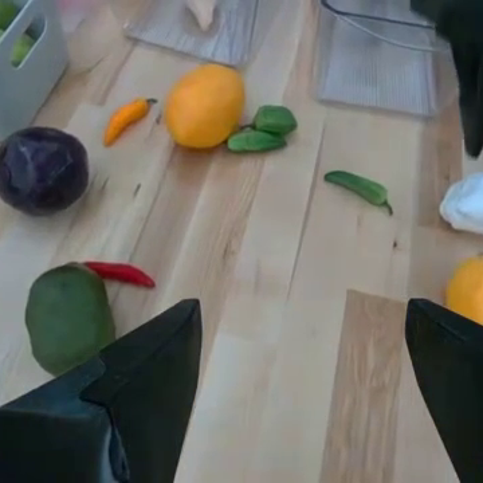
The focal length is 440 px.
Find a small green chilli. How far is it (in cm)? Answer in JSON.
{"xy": [360, 185], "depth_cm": 36.7}
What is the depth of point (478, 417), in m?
0.077
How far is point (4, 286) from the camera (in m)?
0.305
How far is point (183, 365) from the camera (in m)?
0.089
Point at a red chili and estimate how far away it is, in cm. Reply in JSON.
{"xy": [121, 273], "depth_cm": 31.1}
